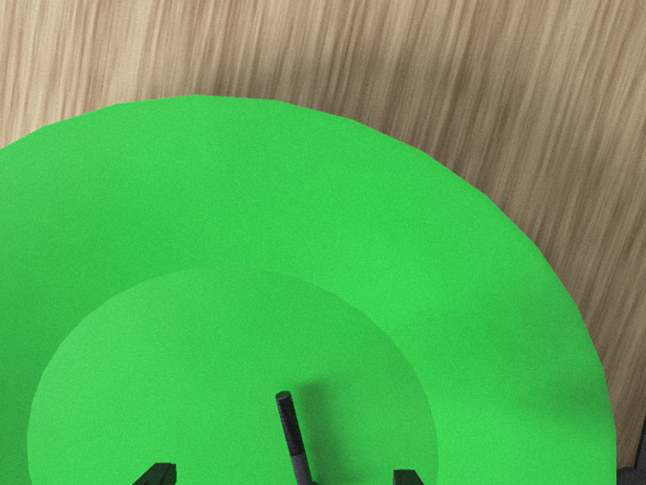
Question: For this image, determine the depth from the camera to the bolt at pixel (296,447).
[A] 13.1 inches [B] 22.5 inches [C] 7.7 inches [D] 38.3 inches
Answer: C

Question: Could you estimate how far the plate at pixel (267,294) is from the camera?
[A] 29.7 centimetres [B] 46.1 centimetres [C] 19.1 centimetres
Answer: C

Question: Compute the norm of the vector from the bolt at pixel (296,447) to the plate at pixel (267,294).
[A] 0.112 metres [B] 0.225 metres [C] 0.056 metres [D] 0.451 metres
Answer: C

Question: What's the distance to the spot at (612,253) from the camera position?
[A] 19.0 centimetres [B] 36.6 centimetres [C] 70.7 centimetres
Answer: A

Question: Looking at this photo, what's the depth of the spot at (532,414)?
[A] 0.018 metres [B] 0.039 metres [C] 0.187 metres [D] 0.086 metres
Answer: C

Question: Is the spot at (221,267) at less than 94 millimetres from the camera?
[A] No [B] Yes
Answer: A

